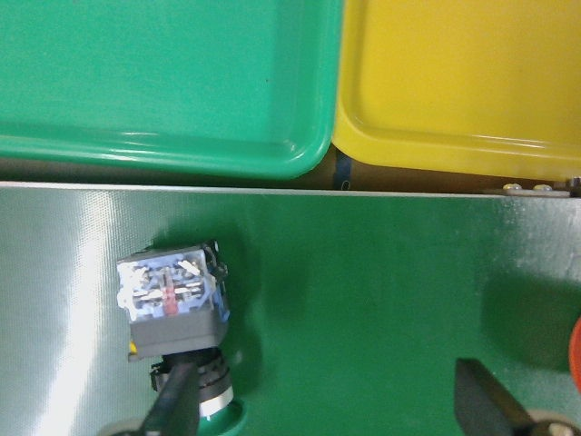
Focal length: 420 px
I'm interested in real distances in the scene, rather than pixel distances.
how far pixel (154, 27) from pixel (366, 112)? 13.0 cm
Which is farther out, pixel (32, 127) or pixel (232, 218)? pixel (32, 127)
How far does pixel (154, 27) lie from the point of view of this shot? 23.7 cm
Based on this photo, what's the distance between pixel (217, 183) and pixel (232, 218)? 6.2 cm
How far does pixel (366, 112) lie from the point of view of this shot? 24.8 cm
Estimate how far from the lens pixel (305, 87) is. 23.0 cm
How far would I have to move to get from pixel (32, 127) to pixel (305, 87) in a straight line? 15.3 cm
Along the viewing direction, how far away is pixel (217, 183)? 23.8 cm
